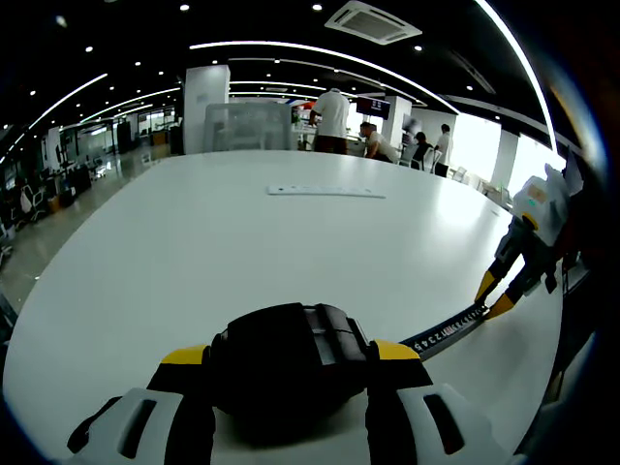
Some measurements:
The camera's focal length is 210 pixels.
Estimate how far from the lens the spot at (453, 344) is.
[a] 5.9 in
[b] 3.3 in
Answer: a
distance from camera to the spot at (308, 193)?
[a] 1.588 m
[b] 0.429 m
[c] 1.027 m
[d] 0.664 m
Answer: b
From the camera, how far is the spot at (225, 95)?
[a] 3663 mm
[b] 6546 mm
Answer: a
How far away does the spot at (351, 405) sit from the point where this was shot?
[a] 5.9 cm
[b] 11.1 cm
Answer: b
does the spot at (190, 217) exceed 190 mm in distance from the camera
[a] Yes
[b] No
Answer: a
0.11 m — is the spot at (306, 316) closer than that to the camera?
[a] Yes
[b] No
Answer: a
